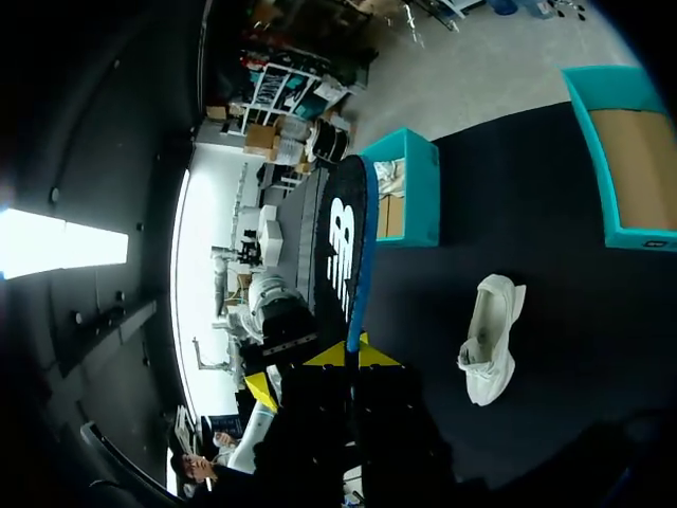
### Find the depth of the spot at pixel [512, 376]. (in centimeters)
Around 34 cm.

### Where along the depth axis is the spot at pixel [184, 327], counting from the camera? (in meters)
Around 3.56 m.

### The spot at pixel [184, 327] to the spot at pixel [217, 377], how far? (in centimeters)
Around 137 cm.

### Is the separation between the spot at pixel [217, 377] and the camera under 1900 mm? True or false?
False.

